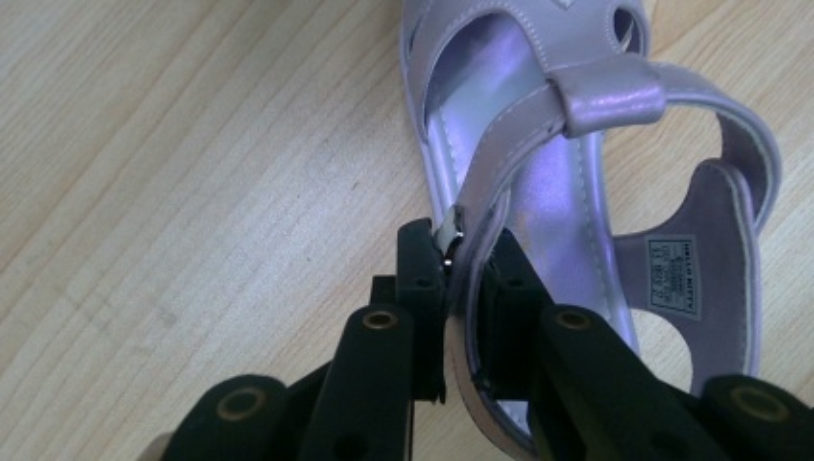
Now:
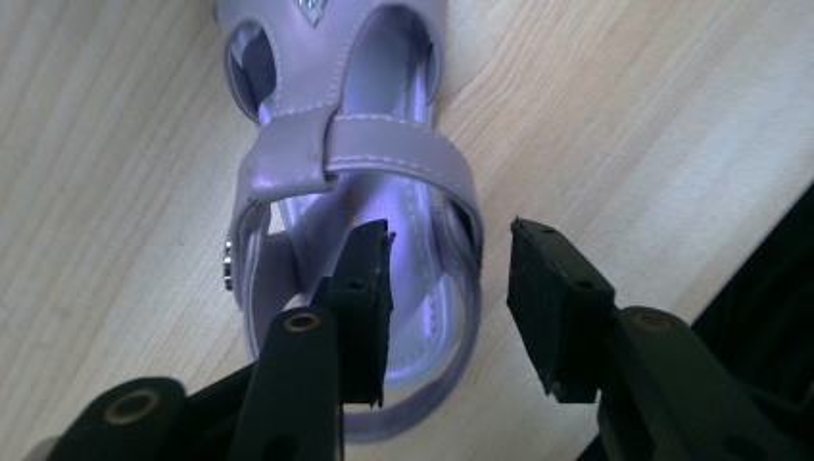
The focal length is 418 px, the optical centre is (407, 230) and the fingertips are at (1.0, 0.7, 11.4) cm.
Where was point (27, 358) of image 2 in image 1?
[123, 360]
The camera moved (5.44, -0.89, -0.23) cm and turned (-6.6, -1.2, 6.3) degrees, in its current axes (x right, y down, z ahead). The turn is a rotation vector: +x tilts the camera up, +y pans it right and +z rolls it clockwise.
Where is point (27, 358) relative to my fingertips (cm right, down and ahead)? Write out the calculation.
Same point in image 1: (123, 360)
Lens distortion: small
Corrected for the turn = (123, 360) rotated by (6.6, 1.2, -6.3) degrees = (157, 336)
Disparity in x = 157 - 27 = 130 px
Pixels from centre = 157 - 407 = -250 px
Depth = (focal length × move right - pixels from centre × move ahead) / disparity = (418 × 5.44 - (-250) × (-0.23)) / 130 = (2273.92 - 57.5) / 130 = 2216.42 / 130 = 17.0 cm
Right of the camera = (x - centre x) × depth / focal length = (27 - 407) × 17.0 / 418 = -15.5 cm
Down from the camera = (y - centre y) × depth / focal length = (358 - 230) × 17.0 / 418 = 5.2 cm
From the fingertips = (right, down, depth) - fingertips = (-15.5, 5.2, 17.0) - (1.0, 0.7, 11.4) = (-16.5, 4.5, 5.6) cm
Between the fingers? no
